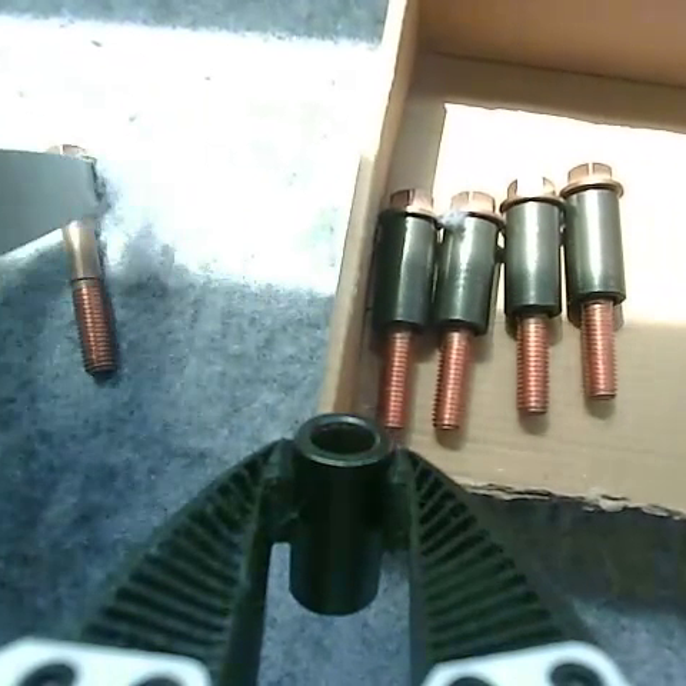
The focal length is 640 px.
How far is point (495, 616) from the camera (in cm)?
8.2
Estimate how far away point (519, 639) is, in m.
0.08
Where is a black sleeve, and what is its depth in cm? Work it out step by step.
Location: (332, 522)
Edges: (335, 615), (347, 413)
Size in the image = sqrt((347 - 335)**2 + (615 - 413)**2) = 202 px
Actual size ~ 4.0 cm
Depth = focal length * actual size / size in the image = 640 * 4.0 / 202 = 12.7 cm
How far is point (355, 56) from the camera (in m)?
0.23
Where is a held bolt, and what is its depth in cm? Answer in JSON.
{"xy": [83, 273], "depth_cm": 20.1}
